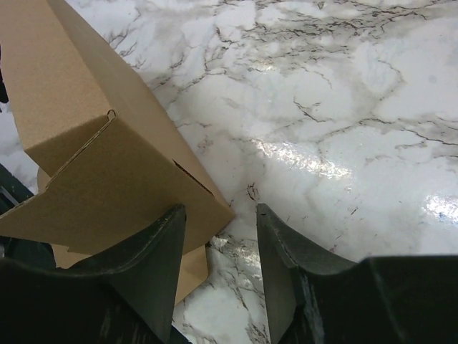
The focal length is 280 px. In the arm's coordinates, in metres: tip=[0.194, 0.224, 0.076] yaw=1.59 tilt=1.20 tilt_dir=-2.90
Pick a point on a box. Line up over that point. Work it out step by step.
Box: pixel (93, 125)
Where the gripper would land: (265, 220)
Error right in the image ≈ -0.004 m
Error up in the image ≈ 0.020 m
Image right, in the arm's axes = (cos(yaw), sin(yaw)) = (cos(1.59), sin(1.59)) = (-0.019, 1.000)
Image up, in the arm's axes = (-sin(yaw), cos(yaw)) = (-1.000, -0.019)
Move = error right * image right + error up * image up = -0.004 * (-0.019, 1.000) + 0.020 * (-1.000, -0.019) = (-0.020, -0.004) m
Target = tip + move = (0.194, 0.224) + (-0.020, -0.004) = (0.174, 0.220) m
Length of the move = sqrt((-0.020)^2 + (-0.004)^2) = 0.02040 m
Already lined up (within 0.02 m)? 0.02040 >= 0.02, so no
